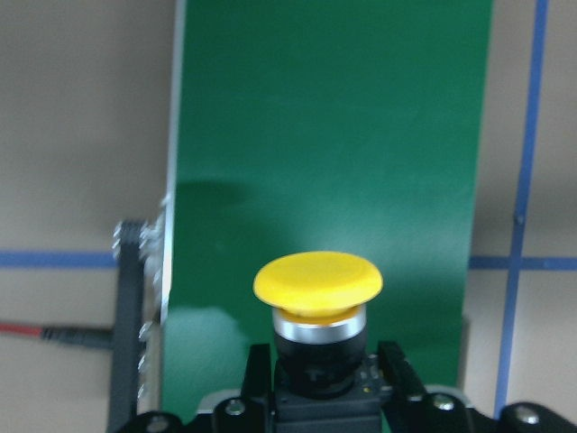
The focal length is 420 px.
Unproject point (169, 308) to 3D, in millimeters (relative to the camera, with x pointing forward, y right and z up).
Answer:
(187, -55, -41)

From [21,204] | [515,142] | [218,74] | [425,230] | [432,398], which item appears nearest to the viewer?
[432,398]

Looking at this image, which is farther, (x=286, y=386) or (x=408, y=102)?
(x=408, y=102)

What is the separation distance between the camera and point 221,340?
0.635ft

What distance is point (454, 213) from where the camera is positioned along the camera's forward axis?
8.24 inches

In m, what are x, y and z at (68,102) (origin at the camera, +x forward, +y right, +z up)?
(0.235, -0.126, 0.065)

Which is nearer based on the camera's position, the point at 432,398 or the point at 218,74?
the point at 432,398

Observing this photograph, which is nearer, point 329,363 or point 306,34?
point 329,363

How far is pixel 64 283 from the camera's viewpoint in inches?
9.58

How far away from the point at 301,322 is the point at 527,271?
0.253 m

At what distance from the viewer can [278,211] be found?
193 millimetres

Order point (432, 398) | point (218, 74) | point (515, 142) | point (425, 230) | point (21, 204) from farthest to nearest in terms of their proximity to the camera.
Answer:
point (515, 142) → point (21, 204) → point (425, 230) → point (218, 74) → point (432, 398)

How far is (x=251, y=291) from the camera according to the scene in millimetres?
195

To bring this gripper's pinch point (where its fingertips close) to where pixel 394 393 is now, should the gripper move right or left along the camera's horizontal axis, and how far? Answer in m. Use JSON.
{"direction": "right", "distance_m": 0.018}

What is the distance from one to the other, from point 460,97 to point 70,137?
0.211m

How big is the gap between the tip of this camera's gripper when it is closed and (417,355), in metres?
0.076

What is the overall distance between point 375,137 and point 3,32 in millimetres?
208

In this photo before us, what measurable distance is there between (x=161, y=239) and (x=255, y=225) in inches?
1.94

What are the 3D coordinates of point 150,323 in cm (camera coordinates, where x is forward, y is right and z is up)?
(19.8, -6.7, -5.0)

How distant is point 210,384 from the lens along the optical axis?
0.640 ft

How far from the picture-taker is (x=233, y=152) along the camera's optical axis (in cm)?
18.7

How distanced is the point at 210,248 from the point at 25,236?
124mm

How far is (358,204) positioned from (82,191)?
158mm

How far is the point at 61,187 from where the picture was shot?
0.239 meters

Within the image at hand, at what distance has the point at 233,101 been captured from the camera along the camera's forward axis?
18.4 centimetres

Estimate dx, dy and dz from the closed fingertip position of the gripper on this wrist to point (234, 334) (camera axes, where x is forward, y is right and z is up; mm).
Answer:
(34, -39, 3)

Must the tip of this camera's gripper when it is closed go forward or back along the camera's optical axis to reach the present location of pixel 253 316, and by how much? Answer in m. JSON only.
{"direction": "forward", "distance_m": 0.035}
